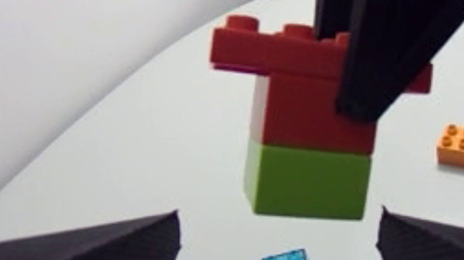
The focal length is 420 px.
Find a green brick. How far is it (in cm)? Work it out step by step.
Pixel: (305, 182)
Endpoints: (301, 215), (310, 150)
Size in the image = sqrt((310 - 301)**2 + (215 - 150)**2) = 66 px
True size ~ 1.8 cm
Depth = focal length * true size / size in the image = 420 * 1.8 / 66 = 11.5 cm
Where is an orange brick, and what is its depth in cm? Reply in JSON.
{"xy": [461, 136], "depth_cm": 34.0}
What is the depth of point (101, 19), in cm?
72.2
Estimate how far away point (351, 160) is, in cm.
11.1
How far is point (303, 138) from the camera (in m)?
0.11
